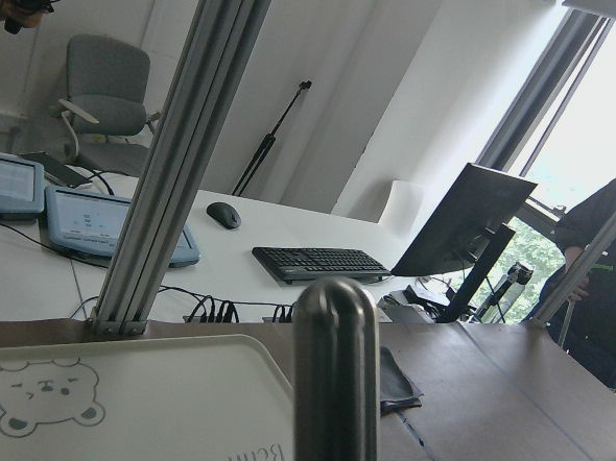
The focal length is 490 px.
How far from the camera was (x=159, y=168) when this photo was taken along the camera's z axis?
530 millimetres

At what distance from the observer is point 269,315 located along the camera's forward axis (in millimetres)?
1011

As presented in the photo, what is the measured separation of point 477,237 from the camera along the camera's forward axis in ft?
4.353

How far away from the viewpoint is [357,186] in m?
2.567

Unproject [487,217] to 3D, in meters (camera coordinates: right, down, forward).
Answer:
(0.471, -0.034, 1.286)

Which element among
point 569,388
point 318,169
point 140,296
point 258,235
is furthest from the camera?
point 318,169

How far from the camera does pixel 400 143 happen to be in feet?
8.391

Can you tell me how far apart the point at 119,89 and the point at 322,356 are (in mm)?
2382

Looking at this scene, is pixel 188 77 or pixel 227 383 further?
pixel 227 383

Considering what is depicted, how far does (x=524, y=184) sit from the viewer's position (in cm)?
135.8

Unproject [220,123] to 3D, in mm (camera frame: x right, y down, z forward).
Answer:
(-96, -118, 536)

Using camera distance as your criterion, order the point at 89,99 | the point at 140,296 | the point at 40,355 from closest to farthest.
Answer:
the point at 40,355 → the point at 140,296 → the point at 89,99

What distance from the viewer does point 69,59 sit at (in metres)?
1.970

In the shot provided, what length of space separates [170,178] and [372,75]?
2066mm

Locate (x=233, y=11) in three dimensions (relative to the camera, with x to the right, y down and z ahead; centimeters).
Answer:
(-7.4, -21.6, 48.0)

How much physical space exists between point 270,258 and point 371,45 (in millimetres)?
1635

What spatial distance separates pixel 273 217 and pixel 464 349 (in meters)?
0.689

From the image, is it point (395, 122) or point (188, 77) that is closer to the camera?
point (188, 77)

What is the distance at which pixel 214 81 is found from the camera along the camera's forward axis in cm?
50.7

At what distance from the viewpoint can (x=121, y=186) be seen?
1.206 metres

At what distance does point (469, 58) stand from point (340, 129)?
28.81 inches

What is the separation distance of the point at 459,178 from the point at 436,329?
1.108ft

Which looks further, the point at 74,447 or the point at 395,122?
the point at 395,122
